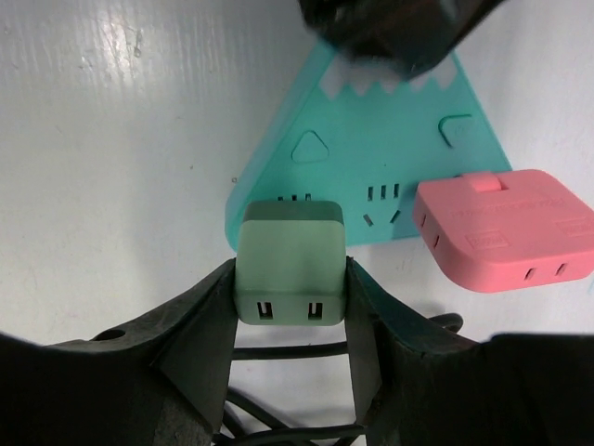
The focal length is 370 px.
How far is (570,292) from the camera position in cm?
24.9

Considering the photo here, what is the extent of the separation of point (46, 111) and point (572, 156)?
0.286 meters

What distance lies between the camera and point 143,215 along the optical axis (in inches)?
7.61

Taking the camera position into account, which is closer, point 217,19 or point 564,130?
point 217,19

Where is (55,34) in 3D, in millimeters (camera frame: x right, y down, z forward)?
(-112, -84, 162)

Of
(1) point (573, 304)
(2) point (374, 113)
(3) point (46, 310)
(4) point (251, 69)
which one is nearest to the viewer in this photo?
(2) point (374, 113)

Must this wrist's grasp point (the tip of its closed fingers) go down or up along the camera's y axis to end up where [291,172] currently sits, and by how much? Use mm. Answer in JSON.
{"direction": "up", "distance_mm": 40}

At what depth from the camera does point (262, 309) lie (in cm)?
13.7

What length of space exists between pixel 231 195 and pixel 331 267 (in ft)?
0.273

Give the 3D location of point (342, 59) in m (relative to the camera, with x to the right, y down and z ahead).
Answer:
(0.015, -0.063, 0.141)

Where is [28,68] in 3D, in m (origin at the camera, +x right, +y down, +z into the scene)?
(-0.126, -0.070, 0.165)

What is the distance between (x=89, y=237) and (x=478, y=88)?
22.3cm

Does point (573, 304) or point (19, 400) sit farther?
point (573, 304)

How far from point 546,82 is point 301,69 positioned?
13.6 cm

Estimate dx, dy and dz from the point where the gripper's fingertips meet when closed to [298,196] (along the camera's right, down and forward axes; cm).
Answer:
(0.3, -3.0, 1.6)

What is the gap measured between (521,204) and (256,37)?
141 millimetres

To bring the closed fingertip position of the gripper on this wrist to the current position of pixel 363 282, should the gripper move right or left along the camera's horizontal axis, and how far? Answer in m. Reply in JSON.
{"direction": "right", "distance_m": 0.024}

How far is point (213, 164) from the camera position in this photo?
190mm

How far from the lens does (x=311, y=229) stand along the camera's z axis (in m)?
0.144

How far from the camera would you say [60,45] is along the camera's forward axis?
0.164m

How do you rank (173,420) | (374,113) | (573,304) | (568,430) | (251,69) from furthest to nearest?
(573,304) → (251,69) → (374,113) → (173,420) → (568,430)

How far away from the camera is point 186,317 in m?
0.086

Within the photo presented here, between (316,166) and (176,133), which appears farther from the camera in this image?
(176,133)

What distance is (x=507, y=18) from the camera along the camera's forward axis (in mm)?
185

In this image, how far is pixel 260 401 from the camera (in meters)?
0.244

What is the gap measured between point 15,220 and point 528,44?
28.3 centimetres

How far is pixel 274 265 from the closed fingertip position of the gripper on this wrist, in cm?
1.5
